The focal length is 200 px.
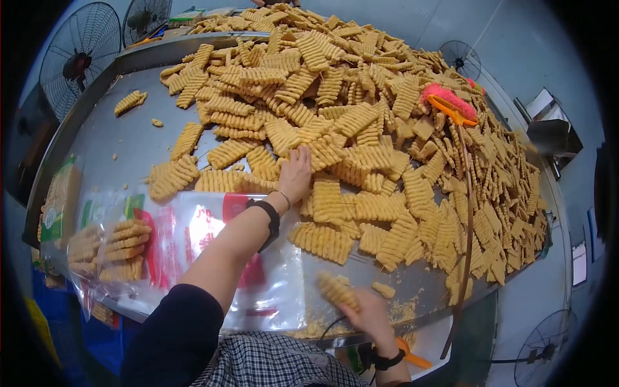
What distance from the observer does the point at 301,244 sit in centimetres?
48.1

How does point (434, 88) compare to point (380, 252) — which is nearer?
point (380, 252)

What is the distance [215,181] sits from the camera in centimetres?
50.3

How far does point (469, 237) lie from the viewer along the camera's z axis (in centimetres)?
49.1

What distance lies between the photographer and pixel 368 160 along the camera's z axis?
0.593 meters

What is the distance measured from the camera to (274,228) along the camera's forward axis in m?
0.368

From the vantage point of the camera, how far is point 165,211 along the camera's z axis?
0.440m

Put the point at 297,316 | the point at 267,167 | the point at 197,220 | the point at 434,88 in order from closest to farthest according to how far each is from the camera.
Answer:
the point at 297,316, the point at 197,220, the point at 267,167, the point at 434,88

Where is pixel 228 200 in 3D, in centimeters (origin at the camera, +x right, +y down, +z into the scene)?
(-19.7, 1.8, 46.7)

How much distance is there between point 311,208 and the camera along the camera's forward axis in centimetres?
51.0

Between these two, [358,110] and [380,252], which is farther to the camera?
[358,110]

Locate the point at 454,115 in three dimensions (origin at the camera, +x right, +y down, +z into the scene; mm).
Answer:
(604, -319, 606)

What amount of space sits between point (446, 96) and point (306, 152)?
0.624m

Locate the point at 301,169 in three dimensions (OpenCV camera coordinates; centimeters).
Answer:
(-1.6, -5.5, 46.7)

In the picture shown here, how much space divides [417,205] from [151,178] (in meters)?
0.826

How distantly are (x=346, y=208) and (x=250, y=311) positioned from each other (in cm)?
36.7

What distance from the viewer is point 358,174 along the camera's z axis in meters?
0.550

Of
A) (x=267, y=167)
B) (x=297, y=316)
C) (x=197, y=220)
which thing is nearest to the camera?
(x=297, y=316)

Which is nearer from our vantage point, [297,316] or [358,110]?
[297,316]

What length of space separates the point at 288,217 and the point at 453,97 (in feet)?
2.580

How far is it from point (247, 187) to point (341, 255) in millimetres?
289

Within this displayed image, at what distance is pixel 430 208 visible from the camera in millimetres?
579

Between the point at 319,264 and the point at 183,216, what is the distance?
376 millimetres
